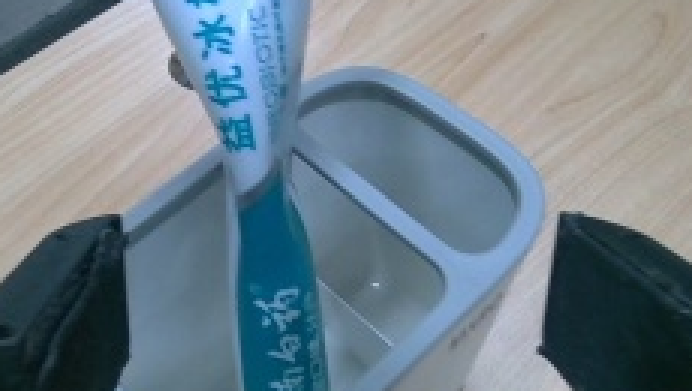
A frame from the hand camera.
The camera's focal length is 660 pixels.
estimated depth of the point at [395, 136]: 195 millimetres.
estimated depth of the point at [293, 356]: 166 millimetres.
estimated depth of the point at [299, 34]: 136 millimetres.
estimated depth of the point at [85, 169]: 317 millimetres.
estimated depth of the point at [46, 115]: 340 millimetres.
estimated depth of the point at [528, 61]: 355 millimetres.
